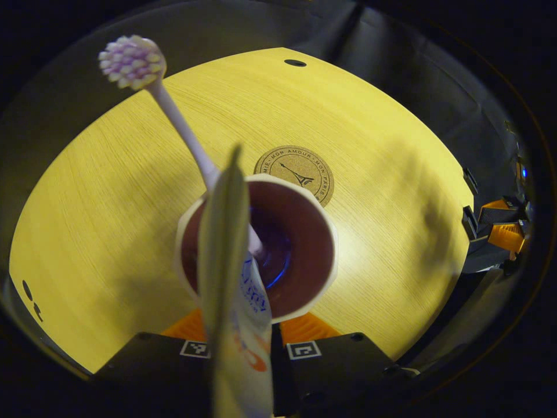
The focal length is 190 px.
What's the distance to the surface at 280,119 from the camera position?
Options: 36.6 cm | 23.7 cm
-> 23.7 cm
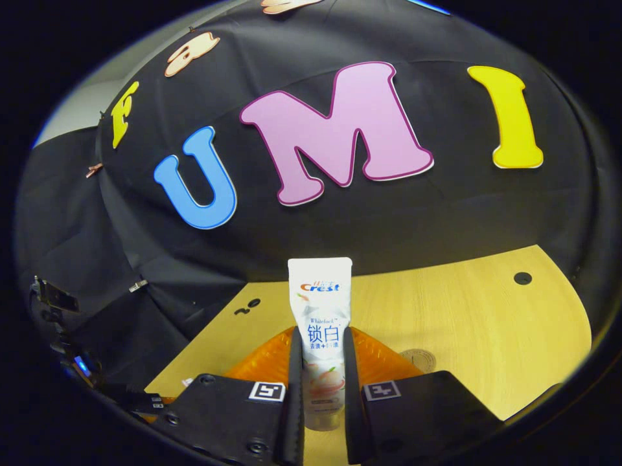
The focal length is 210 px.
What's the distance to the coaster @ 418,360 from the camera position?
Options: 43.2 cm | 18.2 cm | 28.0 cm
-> 28.0 cm
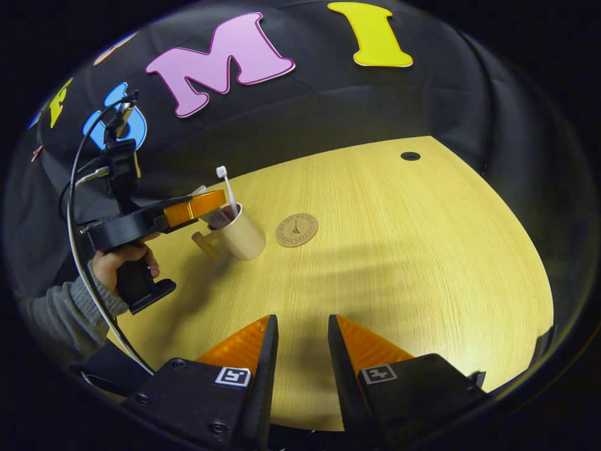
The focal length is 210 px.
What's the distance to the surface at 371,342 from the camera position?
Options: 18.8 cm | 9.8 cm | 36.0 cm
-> 9.8 cm
